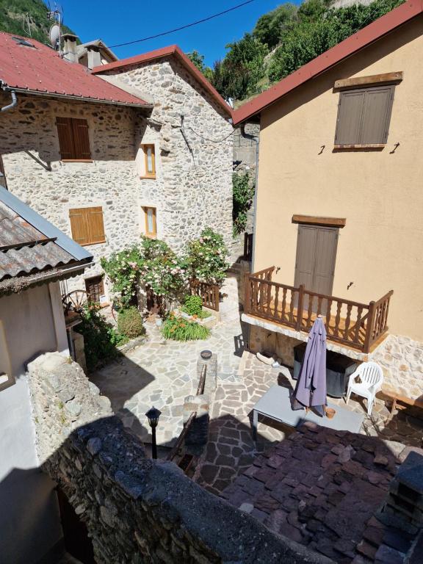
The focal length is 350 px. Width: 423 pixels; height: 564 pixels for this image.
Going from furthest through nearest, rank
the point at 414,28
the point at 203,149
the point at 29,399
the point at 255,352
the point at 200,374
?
1. the point at 203,149
2. the point at 255,352
3. the point at 200,374
4. the point at 414,28
5. the point at 29,399

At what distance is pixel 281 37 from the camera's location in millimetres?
36125

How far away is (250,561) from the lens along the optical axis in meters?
2.54

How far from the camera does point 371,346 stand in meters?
7.89

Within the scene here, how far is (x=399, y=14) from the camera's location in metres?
6.71

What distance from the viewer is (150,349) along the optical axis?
12.1 m

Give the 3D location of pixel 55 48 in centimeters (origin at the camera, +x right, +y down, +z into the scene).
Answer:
(-605, -904, 1373)

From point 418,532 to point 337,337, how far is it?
5234 millimetres

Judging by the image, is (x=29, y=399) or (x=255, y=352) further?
(x=255, y=352)

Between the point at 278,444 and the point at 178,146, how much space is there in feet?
34.8

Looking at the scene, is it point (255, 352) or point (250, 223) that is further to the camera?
point (250, 223)

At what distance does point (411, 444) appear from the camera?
7.68 m

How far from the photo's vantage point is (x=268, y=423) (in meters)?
8.49

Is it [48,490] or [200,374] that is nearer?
[48,490]

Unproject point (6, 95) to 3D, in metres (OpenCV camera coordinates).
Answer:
(-5.60, -5.12, 9.70)

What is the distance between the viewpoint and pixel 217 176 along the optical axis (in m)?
15.0

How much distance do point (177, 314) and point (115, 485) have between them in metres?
10.3

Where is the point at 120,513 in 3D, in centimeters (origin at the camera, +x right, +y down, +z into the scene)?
(-95, 241, 369)

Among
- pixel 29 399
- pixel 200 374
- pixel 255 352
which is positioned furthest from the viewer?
pixel 255 352

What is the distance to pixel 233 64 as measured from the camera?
31.5 meters

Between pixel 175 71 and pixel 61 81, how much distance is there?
12.5 ft

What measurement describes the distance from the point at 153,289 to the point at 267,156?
252 inches

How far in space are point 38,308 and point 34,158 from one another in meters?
7.82
